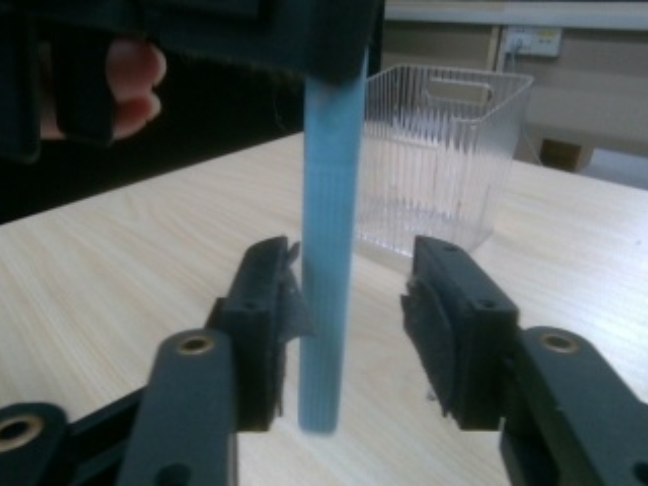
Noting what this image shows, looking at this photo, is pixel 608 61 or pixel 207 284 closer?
pixel 207 284

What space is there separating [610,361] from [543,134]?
146.8 cm

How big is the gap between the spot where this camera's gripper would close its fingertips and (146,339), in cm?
18.7

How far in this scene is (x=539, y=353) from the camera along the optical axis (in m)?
0.066

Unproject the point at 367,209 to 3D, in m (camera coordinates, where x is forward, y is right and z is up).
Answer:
(0.329, 0.032, 0.025)

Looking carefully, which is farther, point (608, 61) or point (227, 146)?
point (608, 61)

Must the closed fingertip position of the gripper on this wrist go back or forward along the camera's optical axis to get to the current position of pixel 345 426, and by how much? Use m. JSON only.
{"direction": "forward", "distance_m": 0.089}

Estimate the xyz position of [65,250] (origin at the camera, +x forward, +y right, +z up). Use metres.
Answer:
(0.346, -0.207, -0.006)

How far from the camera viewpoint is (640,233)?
342 millimetres

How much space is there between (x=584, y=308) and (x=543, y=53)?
1.400 metres

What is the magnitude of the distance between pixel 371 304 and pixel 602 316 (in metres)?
0.134

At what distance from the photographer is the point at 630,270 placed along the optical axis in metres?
0.301

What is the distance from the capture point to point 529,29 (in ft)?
4.582

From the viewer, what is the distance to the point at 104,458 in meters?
0.059

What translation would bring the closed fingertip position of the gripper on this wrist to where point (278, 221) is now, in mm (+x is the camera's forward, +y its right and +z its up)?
(264, -45, 25)

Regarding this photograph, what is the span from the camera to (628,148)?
1349 mm

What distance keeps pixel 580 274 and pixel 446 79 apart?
0.555ft

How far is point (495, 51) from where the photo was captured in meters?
1.503

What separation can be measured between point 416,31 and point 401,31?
6.5cm

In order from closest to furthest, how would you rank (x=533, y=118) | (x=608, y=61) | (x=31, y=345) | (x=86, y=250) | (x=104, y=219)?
(x=31, y=345) → (x=86, y=250) → (x=104, y=219) → (x=608, y=61) → (x=533, y=118)

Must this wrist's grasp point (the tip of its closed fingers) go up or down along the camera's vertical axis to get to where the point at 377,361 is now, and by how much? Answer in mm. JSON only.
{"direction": "down", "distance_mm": 57}

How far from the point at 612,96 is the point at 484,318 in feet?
5.135

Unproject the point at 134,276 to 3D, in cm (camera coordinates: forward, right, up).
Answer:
(31.2, -13.6, -2.4)

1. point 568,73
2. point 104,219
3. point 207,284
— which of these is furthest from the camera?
point 568,73

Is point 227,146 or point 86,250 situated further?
point 227,146

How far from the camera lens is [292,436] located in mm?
198

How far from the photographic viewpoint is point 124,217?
39.2 cm
